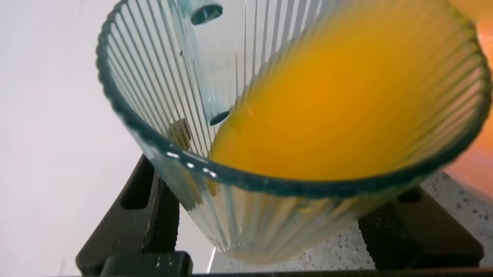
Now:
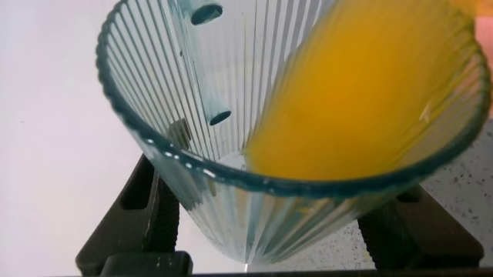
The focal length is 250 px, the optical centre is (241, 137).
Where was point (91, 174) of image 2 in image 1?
[26, 197]
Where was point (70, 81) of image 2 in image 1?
[25, 89]
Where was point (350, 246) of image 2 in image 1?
out of view
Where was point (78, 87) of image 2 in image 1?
[34, 96]
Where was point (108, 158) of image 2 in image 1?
[53, 181]
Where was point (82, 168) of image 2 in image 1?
[16, 189]
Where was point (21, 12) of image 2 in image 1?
out of view
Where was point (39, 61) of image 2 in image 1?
out of view
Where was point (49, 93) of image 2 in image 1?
out of view
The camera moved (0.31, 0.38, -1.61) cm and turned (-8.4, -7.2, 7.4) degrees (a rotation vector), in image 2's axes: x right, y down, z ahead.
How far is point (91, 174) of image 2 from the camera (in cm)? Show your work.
Same point in image 1: (26, 197)
Lens distortion: small
Corrected for the turn = (26, 197) rotated by (8.4, 7.2, -7.4) degrees = (87, 178)
Disparity in x = 87 - 91 = -4 px, too small to triangulate
Depth ≈ 35.4 cm
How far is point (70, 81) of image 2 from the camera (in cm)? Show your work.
Same point in image 1: (25, 89)
Lens distortion: small
Corrected for the turn = (25, 89) rotated by (8.4, 7.2, -7.4) degrees = (63, 81)
Disparity in x = 63 - 70 = -7 px, too small to triangulate
Depth ≈ 31.5 cm
